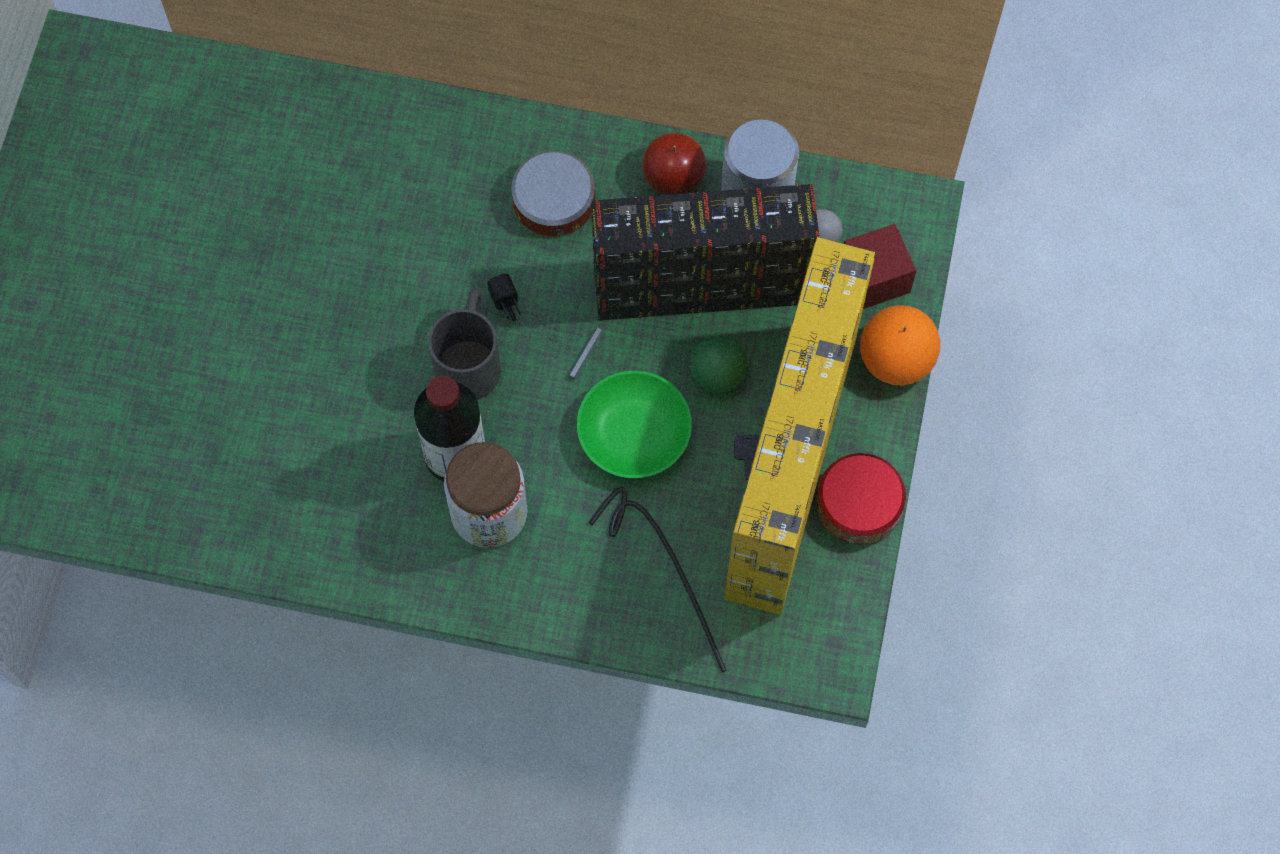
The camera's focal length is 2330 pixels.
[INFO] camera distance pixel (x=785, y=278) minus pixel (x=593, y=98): -0.63 meters
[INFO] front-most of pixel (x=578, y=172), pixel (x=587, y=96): pixel (x=578, y=172)
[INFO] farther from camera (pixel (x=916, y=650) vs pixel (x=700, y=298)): pixel (x=916, y=650)
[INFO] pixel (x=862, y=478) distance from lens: 2.26 meters
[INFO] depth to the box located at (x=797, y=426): 2.09 meters
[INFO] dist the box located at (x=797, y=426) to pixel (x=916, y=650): 0.87 meters
